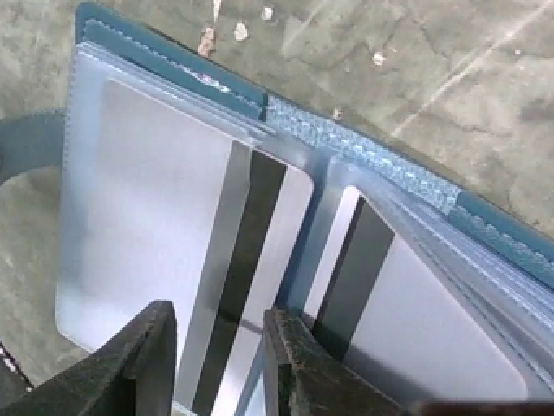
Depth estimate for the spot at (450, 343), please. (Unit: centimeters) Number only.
11.2
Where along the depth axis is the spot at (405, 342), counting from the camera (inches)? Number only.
4.7
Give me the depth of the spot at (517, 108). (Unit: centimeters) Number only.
10.8
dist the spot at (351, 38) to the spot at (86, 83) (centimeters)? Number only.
7.3
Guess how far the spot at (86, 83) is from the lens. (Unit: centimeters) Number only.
16.2
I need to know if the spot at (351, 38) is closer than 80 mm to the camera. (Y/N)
N
